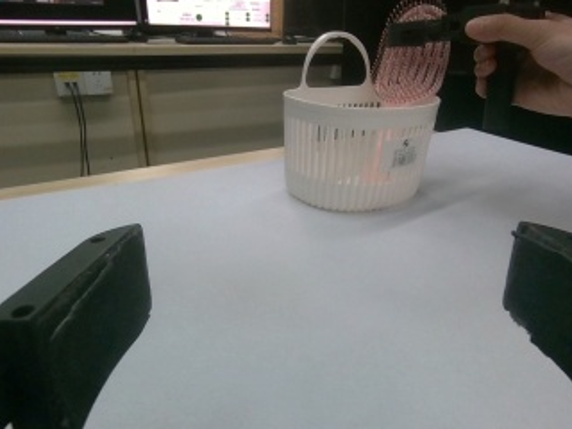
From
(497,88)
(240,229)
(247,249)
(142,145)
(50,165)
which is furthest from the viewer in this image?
(142,145)

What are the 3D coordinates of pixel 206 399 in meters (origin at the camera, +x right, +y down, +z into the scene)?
(-0.038, 0.089, 0.187)

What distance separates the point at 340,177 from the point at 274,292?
13.8 centimetres

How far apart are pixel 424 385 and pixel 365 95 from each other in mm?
325

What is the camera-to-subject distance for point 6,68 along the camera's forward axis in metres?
1.144

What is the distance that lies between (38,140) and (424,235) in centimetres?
134.3

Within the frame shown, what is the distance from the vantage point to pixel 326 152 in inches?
13.60

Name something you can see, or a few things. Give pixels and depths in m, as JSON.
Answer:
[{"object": "basket", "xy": [356, 152], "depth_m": 0.338}]

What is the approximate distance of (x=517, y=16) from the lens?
31.3 centimetres

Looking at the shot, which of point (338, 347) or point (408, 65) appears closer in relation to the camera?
point (338, 347)

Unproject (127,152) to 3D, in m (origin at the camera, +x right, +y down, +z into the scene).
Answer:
(-0.588, -0.230, 1.444)

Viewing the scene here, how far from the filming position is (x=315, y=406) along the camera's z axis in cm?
18.5

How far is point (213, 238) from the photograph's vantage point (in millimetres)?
320

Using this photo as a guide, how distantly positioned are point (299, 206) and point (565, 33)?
0.258 m

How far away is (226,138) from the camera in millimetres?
1653

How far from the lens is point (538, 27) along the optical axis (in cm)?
30.7

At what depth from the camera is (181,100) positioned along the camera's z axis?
149.3 centimetres

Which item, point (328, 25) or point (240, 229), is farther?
point (328, 25)
